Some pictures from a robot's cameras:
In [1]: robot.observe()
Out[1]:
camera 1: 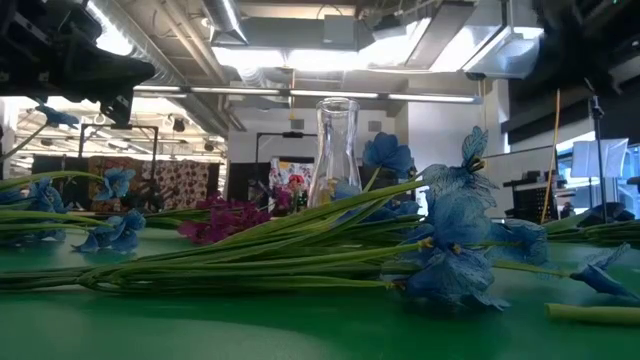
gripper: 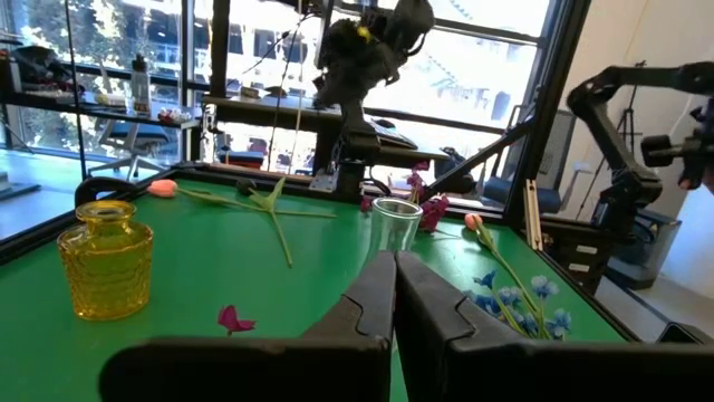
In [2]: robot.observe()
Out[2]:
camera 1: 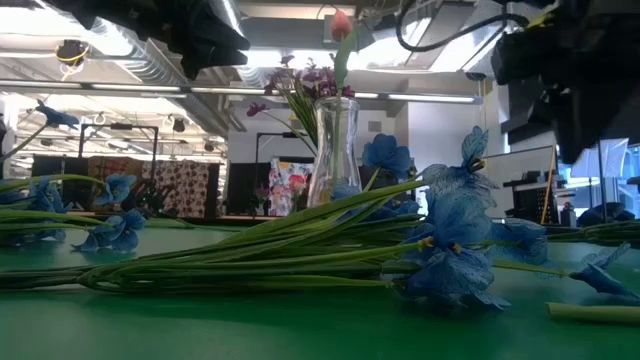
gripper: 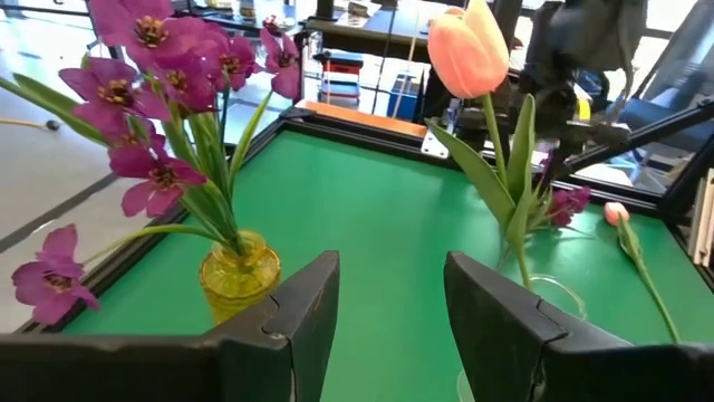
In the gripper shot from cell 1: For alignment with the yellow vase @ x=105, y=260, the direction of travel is left.
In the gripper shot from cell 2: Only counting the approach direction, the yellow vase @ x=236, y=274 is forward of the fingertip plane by 17.9 cm.
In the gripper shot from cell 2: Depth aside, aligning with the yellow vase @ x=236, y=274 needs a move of 11.9 cm to the left and 10.9 cm down.
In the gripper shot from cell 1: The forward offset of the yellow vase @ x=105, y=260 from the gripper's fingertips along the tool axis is 17.5 cm.
